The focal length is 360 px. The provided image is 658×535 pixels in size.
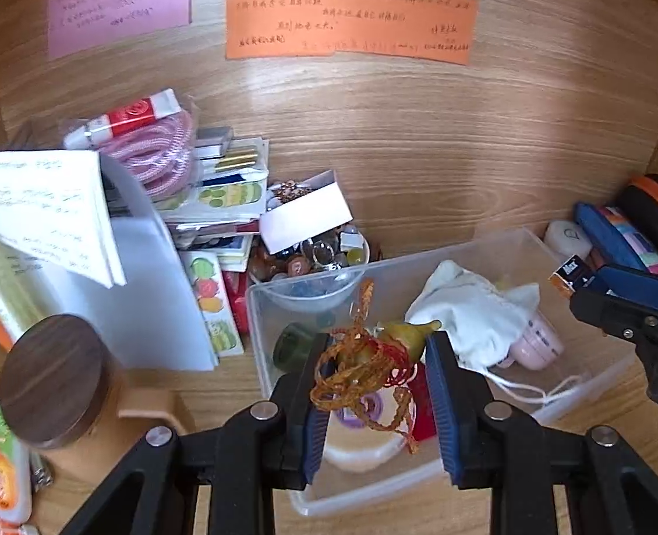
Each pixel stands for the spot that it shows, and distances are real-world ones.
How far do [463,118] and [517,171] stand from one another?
97mm

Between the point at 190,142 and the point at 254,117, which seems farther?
the point at 254,117

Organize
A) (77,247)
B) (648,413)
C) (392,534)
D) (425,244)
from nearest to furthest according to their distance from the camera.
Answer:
(77,247) < (392,534) < (648,413) < (425,244)

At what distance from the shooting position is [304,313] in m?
0.291

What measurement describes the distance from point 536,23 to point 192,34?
0.301m

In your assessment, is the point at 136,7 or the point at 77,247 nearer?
the point at 77,247

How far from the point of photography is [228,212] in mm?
221

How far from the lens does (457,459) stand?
0.069m

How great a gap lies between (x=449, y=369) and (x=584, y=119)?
37.1 centimetres

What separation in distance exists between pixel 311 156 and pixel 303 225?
3.11 inches

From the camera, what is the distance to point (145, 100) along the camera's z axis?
8.53 inches

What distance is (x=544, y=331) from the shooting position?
0.229 metres

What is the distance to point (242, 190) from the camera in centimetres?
23.8

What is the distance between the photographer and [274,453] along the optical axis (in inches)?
2.84

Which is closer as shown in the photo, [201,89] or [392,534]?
[392,534]

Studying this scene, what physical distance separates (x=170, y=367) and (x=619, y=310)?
32.3cm

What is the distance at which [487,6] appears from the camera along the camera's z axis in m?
0.222

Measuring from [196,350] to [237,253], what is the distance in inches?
3.71

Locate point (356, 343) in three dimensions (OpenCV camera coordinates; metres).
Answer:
(0.008, 0.024, 0.110)

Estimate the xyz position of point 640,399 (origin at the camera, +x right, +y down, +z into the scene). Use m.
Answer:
(0.287, 0.133, 0.225)

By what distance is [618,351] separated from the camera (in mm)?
203

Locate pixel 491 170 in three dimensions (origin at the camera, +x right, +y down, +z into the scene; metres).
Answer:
(0.168, -0.103, 0.338)

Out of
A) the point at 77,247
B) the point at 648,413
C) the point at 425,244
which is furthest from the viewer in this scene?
the point at 425,244
